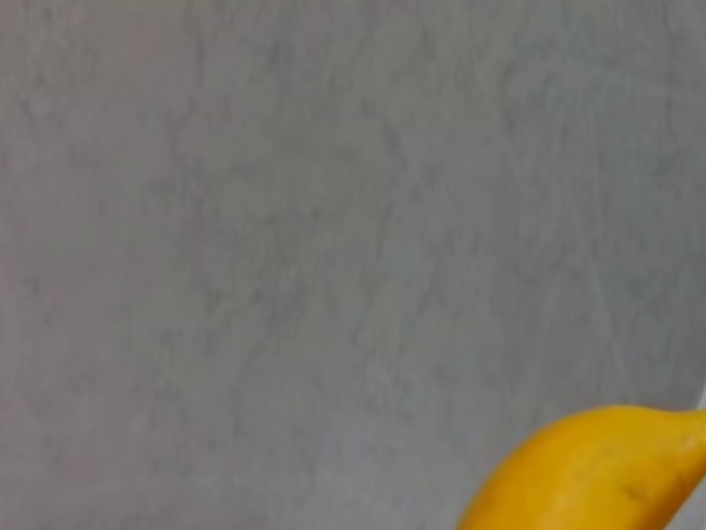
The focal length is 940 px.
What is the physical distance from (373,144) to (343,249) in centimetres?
6.7

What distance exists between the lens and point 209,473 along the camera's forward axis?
0.580 m

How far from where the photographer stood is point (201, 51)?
504 mm

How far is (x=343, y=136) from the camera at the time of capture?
562 mm

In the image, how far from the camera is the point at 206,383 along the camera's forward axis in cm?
56.1

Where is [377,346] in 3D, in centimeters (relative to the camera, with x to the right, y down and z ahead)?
(1.6, 5.4, 62.0)

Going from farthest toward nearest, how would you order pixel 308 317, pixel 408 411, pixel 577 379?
pixel 577 379 → pixel 408 411 → pixel 308 317

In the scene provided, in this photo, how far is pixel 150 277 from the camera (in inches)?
20.62

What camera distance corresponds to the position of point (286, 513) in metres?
0.620

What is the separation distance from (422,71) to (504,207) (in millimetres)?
116

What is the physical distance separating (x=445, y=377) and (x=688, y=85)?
0.871 feet

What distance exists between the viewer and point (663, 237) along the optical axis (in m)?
0.720

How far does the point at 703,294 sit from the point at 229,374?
0.403 m

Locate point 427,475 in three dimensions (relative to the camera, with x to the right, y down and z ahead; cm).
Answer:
(5.3, 15.1, 67.5)

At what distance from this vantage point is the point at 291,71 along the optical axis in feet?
1.749

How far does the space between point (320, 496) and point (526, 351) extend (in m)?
0.184

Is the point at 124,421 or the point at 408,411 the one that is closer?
the point at 124,421

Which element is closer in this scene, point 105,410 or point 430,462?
point 105,410

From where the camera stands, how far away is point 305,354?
59.3 centimetres

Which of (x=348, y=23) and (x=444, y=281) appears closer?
(x=348, y=23)

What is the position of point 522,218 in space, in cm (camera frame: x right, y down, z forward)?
(11.5, -3.1, 64.8)

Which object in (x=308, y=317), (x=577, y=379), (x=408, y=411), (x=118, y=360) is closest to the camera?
(x=118, y=360)

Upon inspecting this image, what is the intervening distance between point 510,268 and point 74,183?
30.8 centimetres
